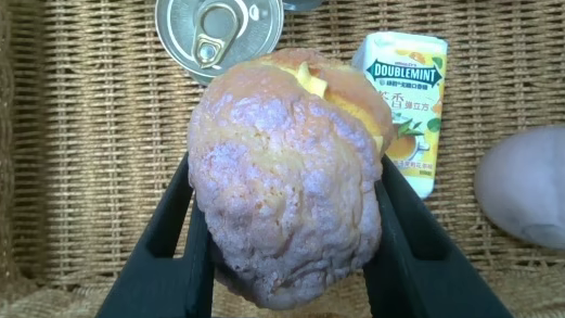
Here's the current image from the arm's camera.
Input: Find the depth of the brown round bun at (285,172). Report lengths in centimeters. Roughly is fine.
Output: 8 centimeters
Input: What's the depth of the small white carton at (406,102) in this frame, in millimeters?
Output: 178 millimeters
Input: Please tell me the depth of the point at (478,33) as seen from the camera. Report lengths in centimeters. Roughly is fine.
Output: 23 centimeters
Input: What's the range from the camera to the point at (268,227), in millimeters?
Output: 76 millimeters
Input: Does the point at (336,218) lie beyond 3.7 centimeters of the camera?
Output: yep
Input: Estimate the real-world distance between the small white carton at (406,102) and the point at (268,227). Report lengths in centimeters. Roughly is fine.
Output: 13 centimeters
